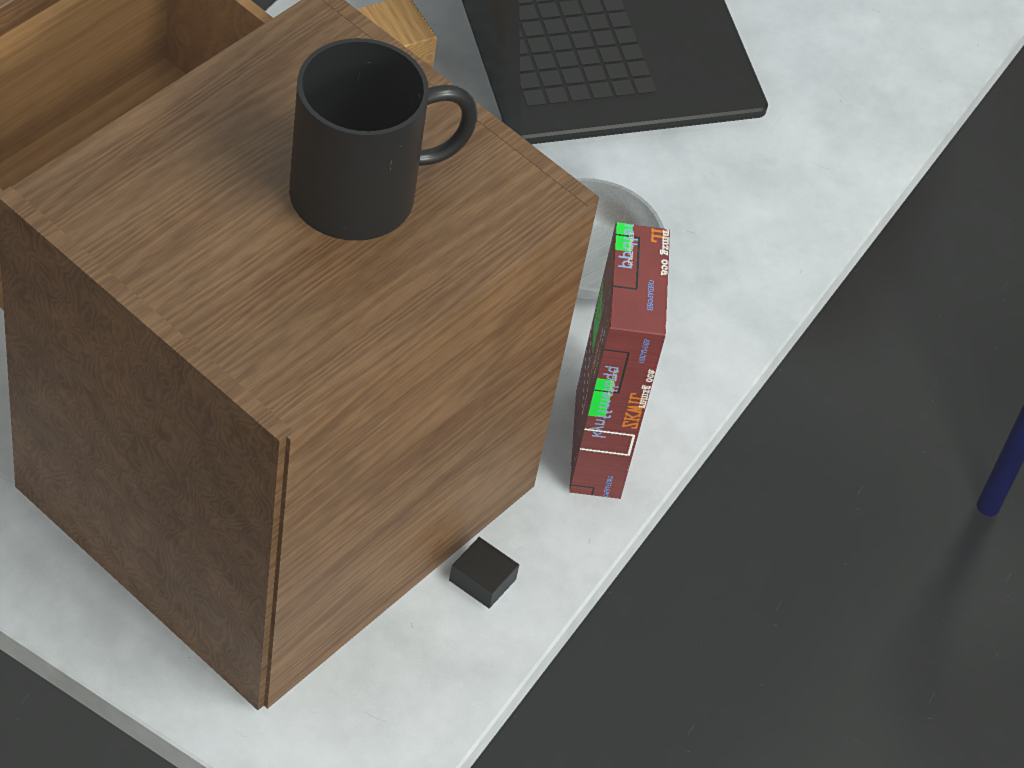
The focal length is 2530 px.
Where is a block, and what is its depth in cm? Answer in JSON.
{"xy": [484, 572], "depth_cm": 177.3}
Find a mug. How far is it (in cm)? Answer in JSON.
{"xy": [365, 165], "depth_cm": 150.1}
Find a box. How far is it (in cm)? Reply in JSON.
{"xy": [620, 359], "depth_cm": 171.8}
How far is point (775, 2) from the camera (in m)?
2.181
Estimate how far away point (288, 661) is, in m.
1.686
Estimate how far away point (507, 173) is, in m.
1.604
